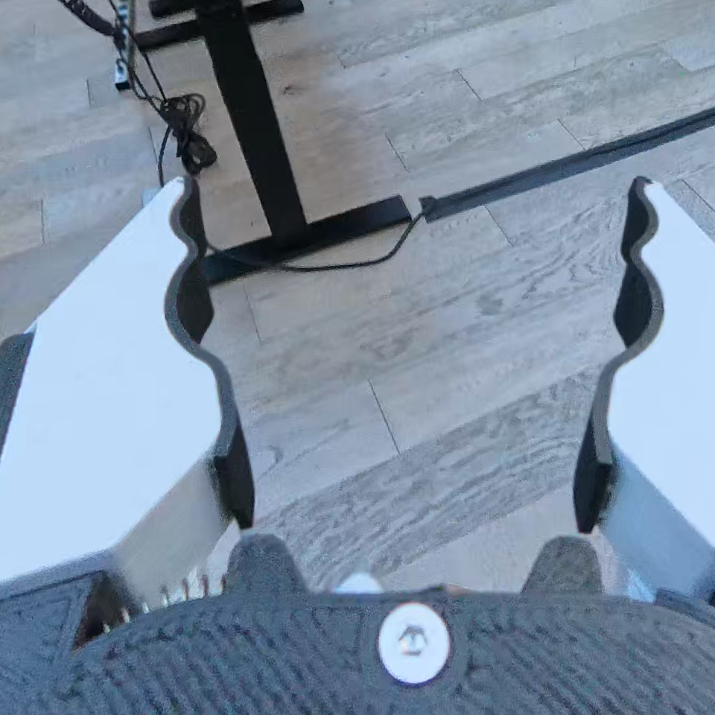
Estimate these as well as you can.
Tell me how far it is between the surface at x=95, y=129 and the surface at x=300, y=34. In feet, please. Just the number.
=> 2.3
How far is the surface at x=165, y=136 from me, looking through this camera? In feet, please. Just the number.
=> 5.4
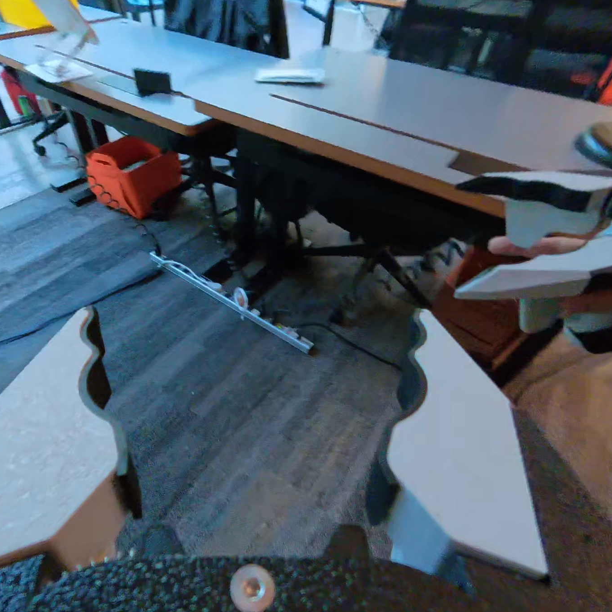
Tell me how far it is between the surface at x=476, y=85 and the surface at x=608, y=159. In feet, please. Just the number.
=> 1.8
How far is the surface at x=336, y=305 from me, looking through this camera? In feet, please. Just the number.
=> 5.5
